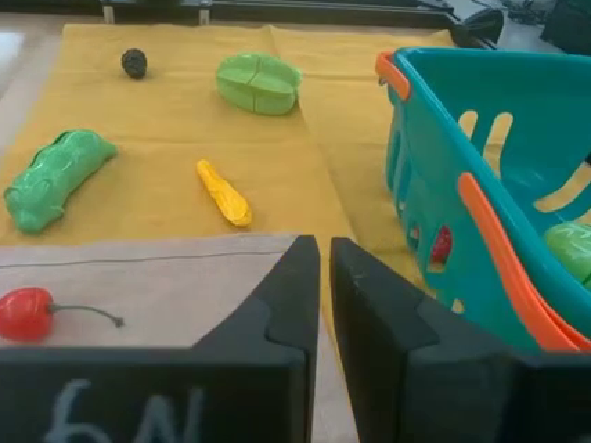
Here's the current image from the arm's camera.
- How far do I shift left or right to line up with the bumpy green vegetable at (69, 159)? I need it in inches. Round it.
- I'd say 6in to the left.
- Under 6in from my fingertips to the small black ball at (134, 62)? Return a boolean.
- false
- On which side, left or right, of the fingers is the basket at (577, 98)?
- Right for the basket at (577, 98).
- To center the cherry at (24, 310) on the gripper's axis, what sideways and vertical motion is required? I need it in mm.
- It's 125mm to the left and 64mm down.
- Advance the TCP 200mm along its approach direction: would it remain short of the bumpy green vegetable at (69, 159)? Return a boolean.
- false
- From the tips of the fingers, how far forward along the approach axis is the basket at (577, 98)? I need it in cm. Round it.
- 20cm ahead.
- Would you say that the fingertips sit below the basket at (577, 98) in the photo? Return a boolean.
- True.
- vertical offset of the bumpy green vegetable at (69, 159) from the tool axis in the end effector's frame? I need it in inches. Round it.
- Shift 1in down.
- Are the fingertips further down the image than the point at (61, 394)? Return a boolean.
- False.
